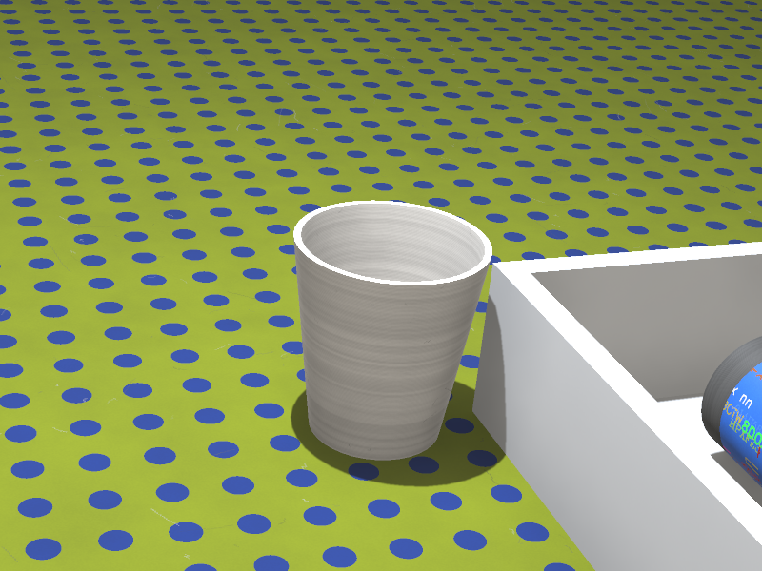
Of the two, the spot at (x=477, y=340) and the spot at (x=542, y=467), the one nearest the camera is the spot at (x=542, y=467).
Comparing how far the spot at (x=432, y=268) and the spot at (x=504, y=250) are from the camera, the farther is the spot at (x=504, y=250).
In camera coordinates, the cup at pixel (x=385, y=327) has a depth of 57.2 centimetres.
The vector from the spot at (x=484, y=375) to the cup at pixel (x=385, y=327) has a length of 8.4 centimetres.
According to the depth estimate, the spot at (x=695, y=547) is 48.7 centimetres from the camera.
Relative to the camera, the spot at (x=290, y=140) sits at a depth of 94.1 centimetres.
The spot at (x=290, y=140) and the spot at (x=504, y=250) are 19.5 centimetres apart.
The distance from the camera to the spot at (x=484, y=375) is 63.9 centimetres.
